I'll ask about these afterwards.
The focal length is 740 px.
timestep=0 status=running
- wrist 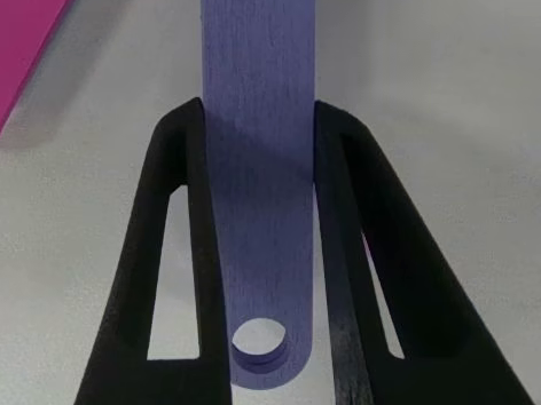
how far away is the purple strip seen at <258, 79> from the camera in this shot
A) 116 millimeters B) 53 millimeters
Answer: A
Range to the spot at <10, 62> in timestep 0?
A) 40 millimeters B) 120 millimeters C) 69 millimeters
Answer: B
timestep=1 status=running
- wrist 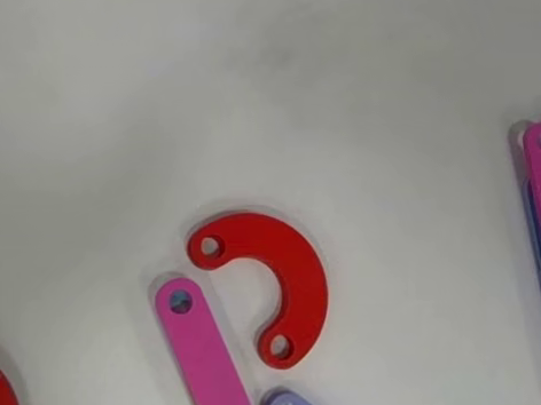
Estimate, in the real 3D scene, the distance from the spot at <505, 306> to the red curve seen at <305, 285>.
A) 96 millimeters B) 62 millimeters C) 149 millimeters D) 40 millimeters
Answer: A
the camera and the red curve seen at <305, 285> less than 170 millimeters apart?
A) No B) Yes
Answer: A
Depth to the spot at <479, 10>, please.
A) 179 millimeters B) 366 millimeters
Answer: B
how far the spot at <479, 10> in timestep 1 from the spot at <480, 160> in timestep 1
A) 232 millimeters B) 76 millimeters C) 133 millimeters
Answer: B
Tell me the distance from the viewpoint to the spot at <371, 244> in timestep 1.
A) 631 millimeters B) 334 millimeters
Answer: B
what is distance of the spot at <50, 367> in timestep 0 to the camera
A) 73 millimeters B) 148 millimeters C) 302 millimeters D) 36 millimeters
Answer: B
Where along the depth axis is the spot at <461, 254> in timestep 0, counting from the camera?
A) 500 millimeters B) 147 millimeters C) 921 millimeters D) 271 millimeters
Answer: B
